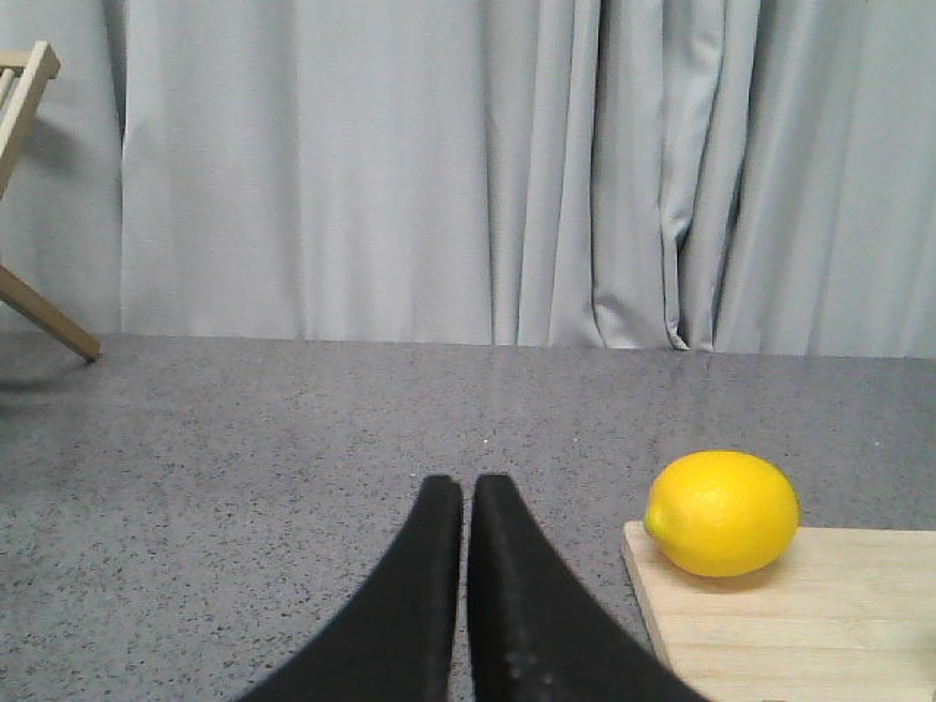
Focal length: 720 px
### From this photo, how wide is the lemon, in centimetres? A rough figure will do. Write numbers in words.
eight centimetres

### how far away is the lemon from the camera in this shot
(Unit: centimetres) A rough figure will do. Write numbers in words.
thirty-seven centimetres

